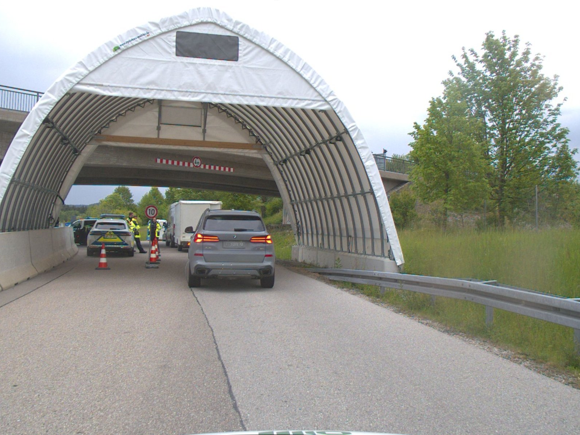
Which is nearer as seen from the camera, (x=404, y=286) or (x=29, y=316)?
(x=29, y=316)

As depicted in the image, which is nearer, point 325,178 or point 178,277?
point 178,277

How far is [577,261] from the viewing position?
11.1 m

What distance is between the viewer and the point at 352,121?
1576cm

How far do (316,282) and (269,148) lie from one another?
10855 mm

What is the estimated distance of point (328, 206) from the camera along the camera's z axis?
21.2m

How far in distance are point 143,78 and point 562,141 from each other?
24928mm

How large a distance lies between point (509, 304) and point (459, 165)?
1973cm

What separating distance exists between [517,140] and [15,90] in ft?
88.5

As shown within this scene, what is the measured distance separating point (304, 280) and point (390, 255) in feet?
8.73

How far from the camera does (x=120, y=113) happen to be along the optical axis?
76.1ft

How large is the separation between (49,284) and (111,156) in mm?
21843

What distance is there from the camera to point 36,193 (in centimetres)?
1843

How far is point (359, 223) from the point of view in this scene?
1859cm

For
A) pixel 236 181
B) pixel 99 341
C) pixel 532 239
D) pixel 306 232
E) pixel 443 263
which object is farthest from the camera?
pixel 236 181

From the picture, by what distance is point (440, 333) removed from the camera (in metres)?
8.43

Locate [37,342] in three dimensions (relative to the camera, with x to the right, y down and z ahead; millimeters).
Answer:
(-3115, 1471, 7161)

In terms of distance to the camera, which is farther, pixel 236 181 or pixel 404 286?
pixel 236 181

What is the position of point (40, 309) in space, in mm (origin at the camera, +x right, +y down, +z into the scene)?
(-4241, 1491, 9855)

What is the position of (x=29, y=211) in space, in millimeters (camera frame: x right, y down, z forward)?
(-8310, -179, 18477)

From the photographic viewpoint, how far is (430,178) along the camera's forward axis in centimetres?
2599

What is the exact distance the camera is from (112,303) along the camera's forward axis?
10631 millimetres

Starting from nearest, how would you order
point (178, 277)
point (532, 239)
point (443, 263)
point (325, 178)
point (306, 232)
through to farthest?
point (532, 239) < point (443, 263) < point (178, 277) < point (325, 178) < point (306, 232)
